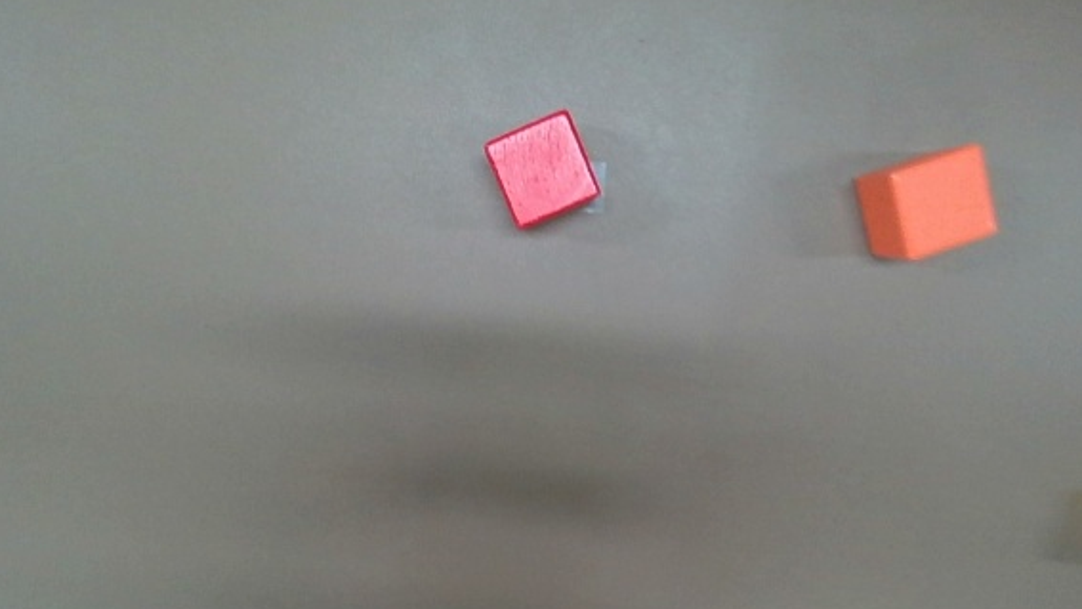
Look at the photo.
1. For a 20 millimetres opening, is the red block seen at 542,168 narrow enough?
no
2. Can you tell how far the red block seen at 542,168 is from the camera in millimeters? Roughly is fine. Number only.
395
